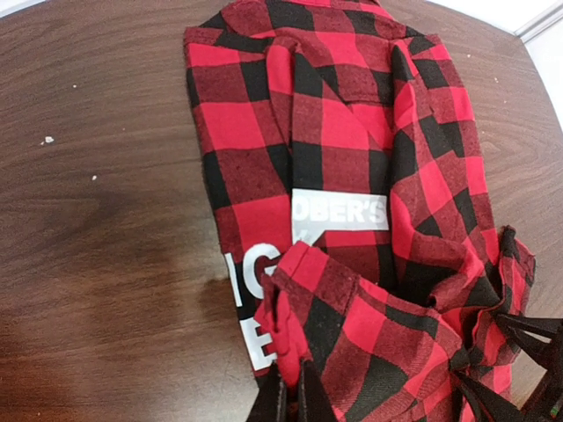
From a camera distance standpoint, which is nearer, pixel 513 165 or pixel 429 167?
pixel 429 167

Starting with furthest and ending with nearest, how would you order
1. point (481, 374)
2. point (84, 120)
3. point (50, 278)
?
point (481, 374) → point (84, 120) → point (50, 278)

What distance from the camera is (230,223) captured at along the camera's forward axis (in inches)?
7.35

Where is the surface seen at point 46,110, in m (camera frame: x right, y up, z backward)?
(-0.190, 0.086, -0.168)

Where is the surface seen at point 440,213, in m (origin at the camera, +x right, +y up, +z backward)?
(0.127, 0.006, -0.226)

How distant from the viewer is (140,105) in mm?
189

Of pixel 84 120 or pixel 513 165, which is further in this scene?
pixel 513 165

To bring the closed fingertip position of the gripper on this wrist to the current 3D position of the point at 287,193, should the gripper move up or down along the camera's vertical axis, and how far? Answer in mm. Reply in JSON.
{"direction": "up", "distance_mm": 71}

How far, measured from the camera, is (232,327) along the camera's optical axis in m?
0.18

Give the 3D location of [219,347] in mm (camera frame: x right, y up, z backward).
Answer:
(-46, -85, -181)

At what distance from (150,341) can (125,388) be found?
4.2 centimetres

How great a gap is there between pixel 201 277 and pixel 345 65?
198mm

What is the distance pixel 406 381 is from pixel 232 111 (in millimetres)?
229

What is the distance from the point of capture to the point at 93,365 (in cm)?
15.5

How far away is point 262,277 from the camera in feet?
0.61

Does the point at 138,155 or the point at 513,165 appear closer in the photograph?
the point at 138,155

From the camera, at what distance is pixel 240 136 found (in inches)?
7.79

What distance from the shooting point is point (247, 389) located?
7.10 inches

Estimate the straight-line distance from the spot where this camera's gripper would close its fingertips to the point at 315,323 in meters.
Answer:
0.07

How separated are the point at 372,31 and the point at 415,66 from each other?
57 mm

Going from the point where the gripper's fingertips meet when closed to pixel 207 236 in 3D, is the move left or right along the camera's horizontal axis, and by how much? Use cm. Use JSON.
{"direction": "left", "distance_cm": 5.5}

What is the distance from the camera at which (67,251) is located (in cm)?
16.2

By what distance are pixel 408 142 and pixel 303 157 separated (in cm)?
8.5

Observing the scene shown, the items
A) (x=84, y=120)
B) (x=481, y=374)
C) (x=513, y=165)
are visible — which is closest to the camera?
(x=84, y=120)

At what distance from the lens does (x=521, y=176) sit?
29.8cm

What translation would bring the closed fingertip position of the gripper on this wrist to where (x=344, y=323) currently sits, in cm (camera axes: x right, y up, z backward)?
(3.2, -0.9, -7.5)

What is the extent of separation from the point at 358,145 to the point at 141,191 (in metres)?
0.16
